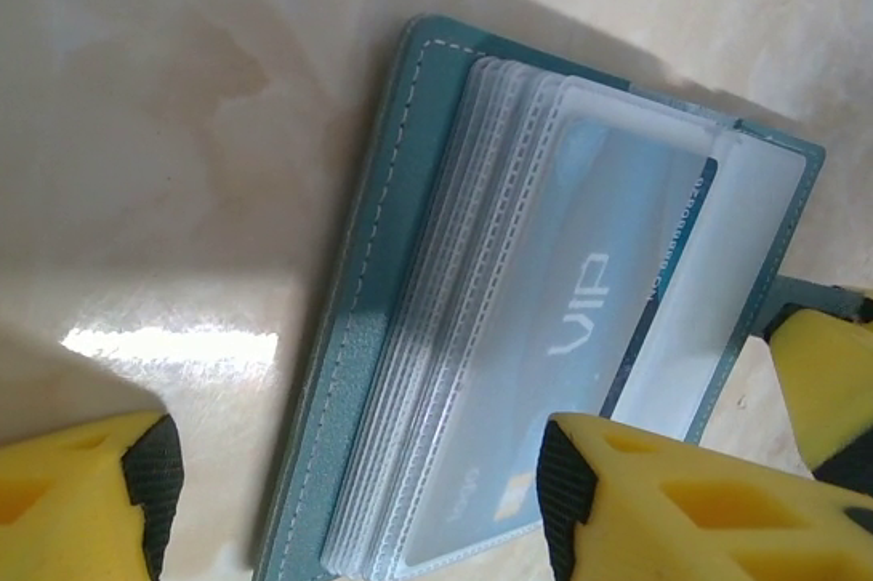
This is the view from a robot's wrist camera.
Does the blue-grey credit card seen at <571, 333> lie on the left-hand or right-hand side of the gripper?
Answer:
Right, no doubt.
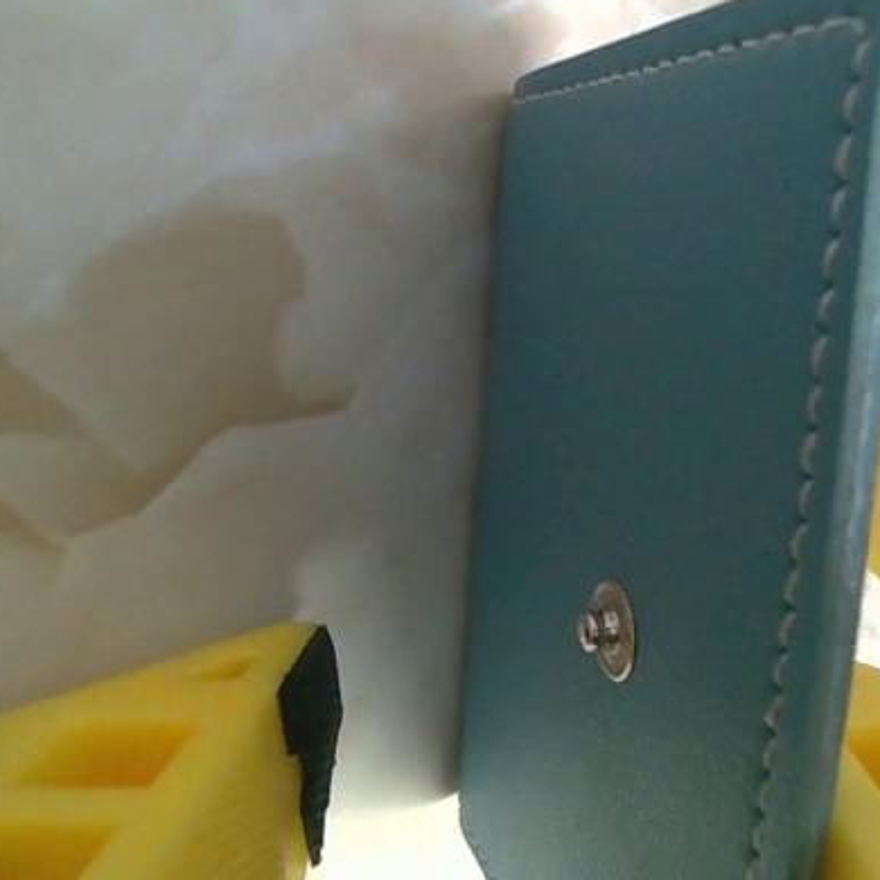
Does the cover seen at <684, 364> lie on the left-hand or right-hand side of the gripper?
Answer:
Right, no doubt.
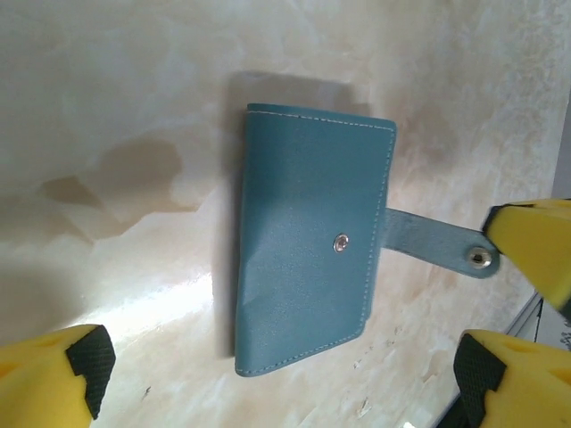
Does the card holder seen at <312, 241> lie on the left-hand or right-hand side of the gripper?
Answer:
Right, no doubt.
